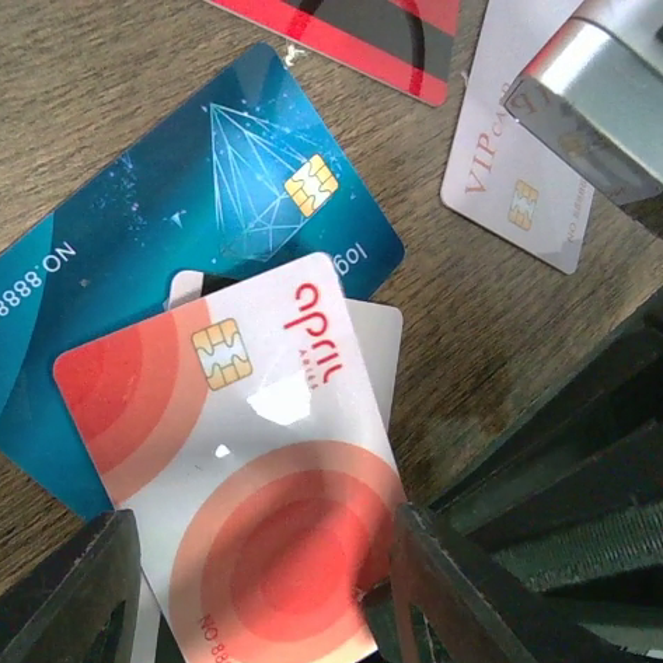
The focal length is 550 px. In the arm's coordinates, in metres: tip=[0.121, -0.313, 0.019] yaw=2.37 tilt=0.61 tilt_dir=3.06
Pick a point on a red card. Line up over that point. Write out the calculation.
Red card: at (369, 28)
Where the gripper would land: (236, 518)
Gap right in the picture ≈ 0.032 m
Gap up in the picture ≈ 0.099 m
Picture right, in the arm's axes = (cos(yaw), sin(yaw)) = (cos(2.37), sin(2.37)) = (-0.717, 0.697)
Picture up, in the arm's axes = (-sin(yaw), cos(yaw)) = (-0.697, -0.717)
Move = gap right × picture right + gap up × picture up = 0.032 × (-0.717, 0.697) + 0.099 × (-0.697, -0.717) = (-0.092, -0.049) m
New position = tip + move = (0.121, -0.313) + (-0.092, -0.049) = (0.029, -0.362) m
Distance to move = √((-0.092)² + (-0.049)²) = 0.104 m
Already lined up (within 0.02 m)? 0.104 ≥ 0.02, so no
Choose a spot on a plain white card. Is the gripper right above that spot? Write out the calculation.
Plain white card: at (377, 344)
Where the gripper would land: (236, 518)
Gap right in the picture ≈ 0.036 m
Gap up in the picture ≈ 0.032 m
Picture right, in the arm's axes = (cos(yaw), sin(yaw)) = (cos(2.37), sin(2.37)) = (-0.717, 0.697)
Picture up, in the arm's axes = (-sin(yaw), cos(yaw)) = (-0.697, -0.717)
Move = gap right × picture right + gap up × picture up = 0.036 × (-0.717, 0.697) + 0.032 × (-0.697, -0.717) = (-0.048, 0.002) m
New position = tip + move = (0.121, -0.313) + (-0.048, 0.002) = (0.073, -0.311) m
Distance to move = √((-0.048)² + 0.002²) = 0.048 m
Lined up (within 0.02 m)? 0.048 ≥ 0.02, so no
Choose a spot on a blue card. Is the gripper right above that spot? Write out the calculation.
Blue card: at (143, 267)
Where the gripper would land: (236, 518)
Gap right in the picture ≈ -0.017 m
Gap up in the picture ≈ 0.048 m
Picture right, in the arm's axes = (cos(yaw), sin(yaw)) = (cos(2.37), sin(2.37)) = (-0.717, 0.697)
Picture up, in the arm's axes = (-sin(yaw), cos(yaw)) = (-0.697, -0.717)
Move = gap right × picture right + gap up × picture up = -0.017 × (-0.717, 0.697) + 0.048 × (-0.697, -0.717) = (-0.021, -0.046) m
New position = tip + move = (0.121, -0.313) + (-0.021, -0.046) = (0.100, -0.359) m
Distance to move = √((-0.021)² + (-0.046)²) = 0.051 m
Lined up (within 0.02 m)? 0.051 ≥ 0.02, so no
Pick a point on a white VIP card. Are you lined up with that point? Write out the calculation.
White VIP card: at (510, 154)
Where the gripper would land: (236, 518)
Gap right in the picture ≈ 0.077 m
Gap up in the picture ≈ 0.078 m
Picture right, in the arm's axes = (cos(yaw), sin(yaw)) = (cos(2.37), sin(2.37)) = (-0.717, 0.697)
Picture up, in the arm's axes = (-sin(yaw), cos(yaw)) = (-0.697, -0.717)
Move = gap right × picture right + gap up × picture up = 0.077 × (-0.717, 0.697) + 0.078 × (-0.697, -0.717) = (-0.110, -0.002) m
New position = tip + move = (0.121, -0.313) + (-0.110, -0.002) = (0.011, -0.315) m
Distance to move = √((-0.110)² + (-0.002)²) = 0.110 m
Lined up (within 0.02 m)? 0.110 ≥ 0.02, so no
